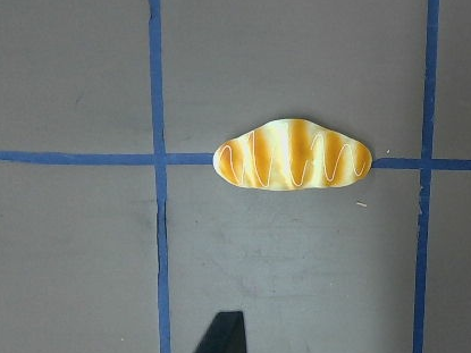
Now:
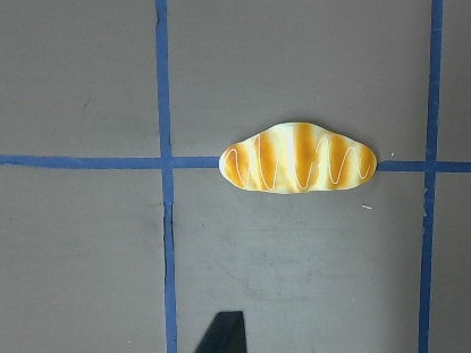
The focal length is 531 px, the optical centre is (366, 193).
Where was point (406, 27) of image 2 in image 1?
[402, 24]
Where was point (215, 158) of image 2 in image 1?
[209, 154]
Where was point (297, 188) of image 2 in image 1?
[292, 186]
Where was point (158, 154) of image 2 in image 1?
[151, 151]
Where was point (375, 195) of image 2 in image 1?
[370, 193]
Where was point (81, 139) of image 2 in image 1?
[73, 134]
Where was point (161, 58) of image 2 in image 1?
[155, 53]
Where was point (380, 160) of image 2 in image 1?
[376, 157]
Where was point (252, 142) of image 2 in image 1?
[246, 139]
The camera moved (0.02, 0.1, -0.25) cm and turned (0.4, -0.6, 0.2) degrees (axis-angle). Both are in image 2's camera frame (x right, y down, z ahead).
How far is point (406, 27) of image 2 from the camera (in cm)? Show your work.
In image 1: (402, 24)
Lens distortion: small
Without the rotation = (402, 24) rotated by (-0.4, 0.6, -0.2) degrees = (407, 28)
Shift in x = 407 - 406 = 1 px, too small to triangulate
Estimated depth ≈ 45.9 cm
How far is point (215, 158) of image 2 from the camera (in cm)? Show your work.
In image 1: (209, 154)
Lens distortion: small
Without the rotation = (209, 154) rotated by (-0.4, 0.6, -0.2) degrees = (215, 158)
Shift in x = 215 - 215 = 0 px, too small to triangulate
Estimated depth ≈ 47.4 cm
